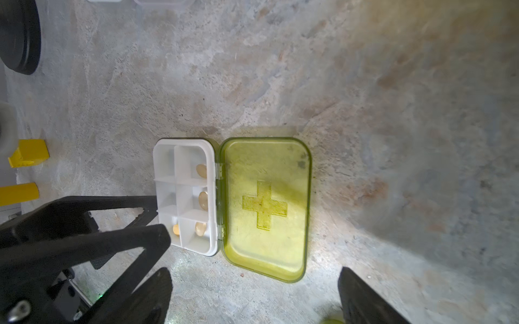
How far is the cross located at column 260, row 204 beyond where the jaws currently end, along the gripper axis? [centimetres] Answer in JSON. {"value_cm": 6}
